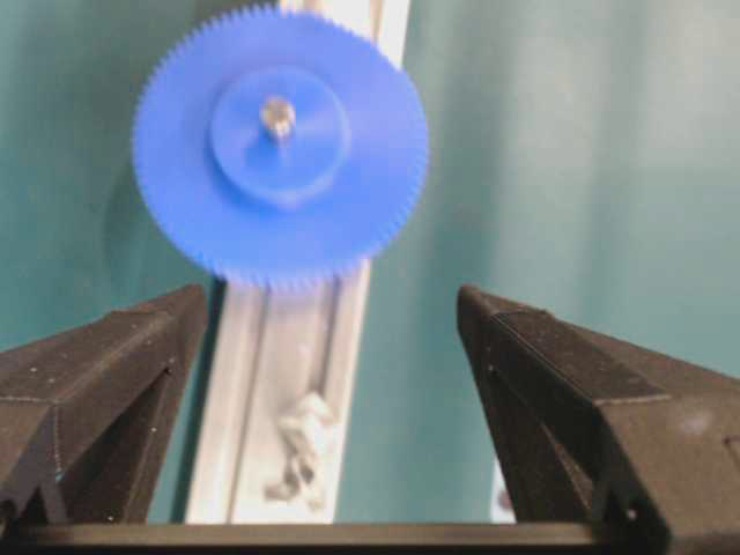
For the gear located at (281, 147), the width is 11.6 cm.
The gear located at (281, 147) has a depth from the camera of 28.2 cm.
